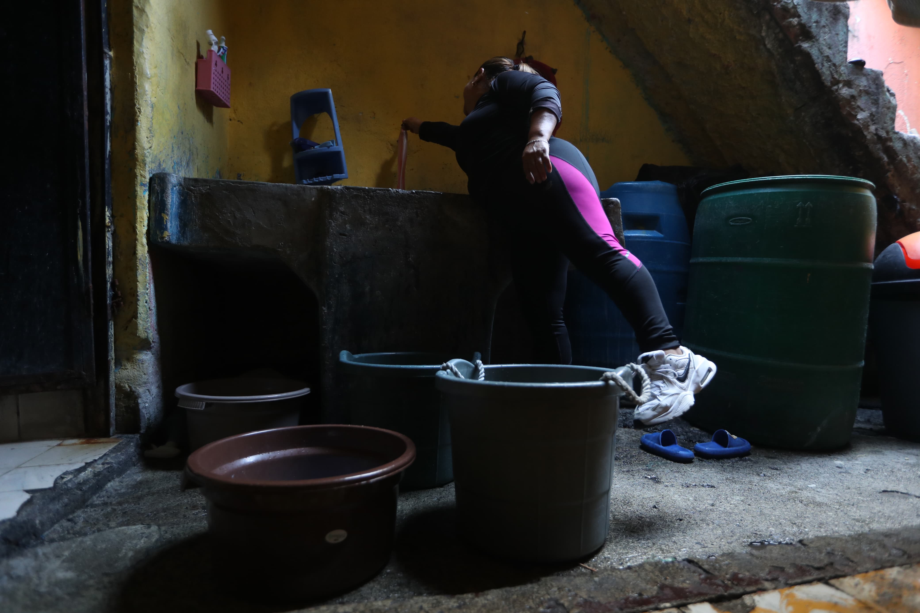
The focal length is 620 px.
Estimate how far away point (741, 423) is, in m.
2.202
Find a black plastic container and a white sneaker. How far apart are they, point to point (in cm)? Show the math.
Black plastic container: at (302, 506), depth: about 115.5 cm
White sneaker: at (673, 383), depth: about 169.5 cm
Offset in the image plane: about 88.7 cm
Depth offset = 169.5 - 115.5 = 54.0 cm
Total distance = sqrt(offset in the image plane^2 + depth offset^2) = sqrt(88.7^2 + 54.0^2) = 103.8 cm
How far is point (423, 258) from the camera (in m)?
2.127
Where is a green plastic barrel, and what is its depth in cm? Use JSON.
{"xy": [781, 307], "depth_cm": 212.3}
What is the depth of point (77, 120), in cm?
180.0
